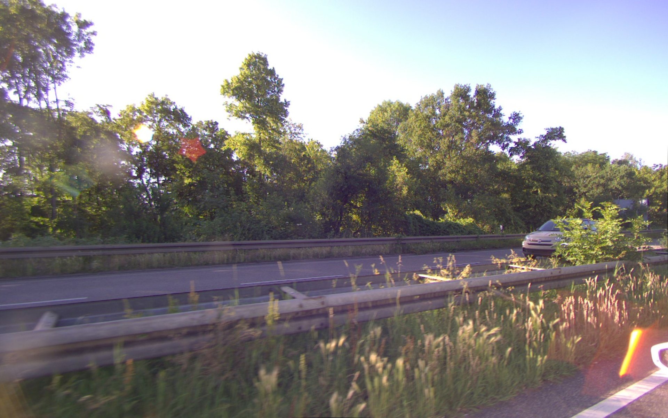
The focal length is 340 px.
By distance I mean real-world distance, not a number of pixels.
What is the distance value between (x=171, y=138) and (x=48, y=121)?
2174 centimetres

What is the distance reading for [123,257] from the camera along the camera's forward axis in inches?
425

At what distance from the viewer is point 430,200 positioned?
40994mm

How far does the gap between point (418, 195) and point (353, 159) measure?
18.2 metres

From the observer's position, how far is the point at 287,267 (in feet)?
35.3

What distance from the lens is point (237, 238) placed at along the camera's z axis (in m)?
15.3

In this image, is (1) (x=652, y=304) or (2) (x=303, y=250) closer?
(1) (x=652, y=304)

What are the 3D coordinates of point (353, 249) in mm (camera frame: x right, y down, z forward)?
(741, 1613, 15022)

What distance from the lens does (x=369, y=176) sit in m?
19.2

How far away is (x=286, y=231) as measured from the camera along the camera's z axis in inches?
650

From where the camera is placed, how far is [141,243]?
36.3 ft

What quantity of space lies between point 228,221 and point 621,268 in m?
13.6

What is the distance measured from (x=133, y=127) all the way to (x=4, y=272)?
40697mm

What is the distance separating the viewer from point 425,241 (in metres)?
17.2

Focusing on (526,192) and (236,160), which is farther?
(236,160)

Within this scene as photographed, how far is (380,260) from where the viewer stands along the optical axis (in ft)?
41.2

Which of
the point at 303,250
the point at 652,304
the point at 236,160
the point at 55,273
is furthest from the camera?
the point at 236,160

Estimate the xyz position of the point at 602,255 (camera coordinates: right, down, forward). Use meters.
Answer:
(4.82, 0.76, 6.21)

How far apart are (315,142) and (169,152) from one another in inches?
868

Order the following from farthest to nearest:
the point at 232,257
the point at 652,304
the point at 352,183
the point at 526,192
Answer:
the point at 526,192 → the point at 352,183 → the point at 232,257 → the point at 652,304

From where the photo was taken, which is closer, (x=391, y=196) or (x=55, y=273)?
(x=55, y=273)

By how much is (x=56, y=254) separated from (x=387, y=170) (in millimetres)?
15145

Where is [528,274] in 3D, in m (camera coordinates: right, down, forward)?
(2.72, 0.86, 4.86)
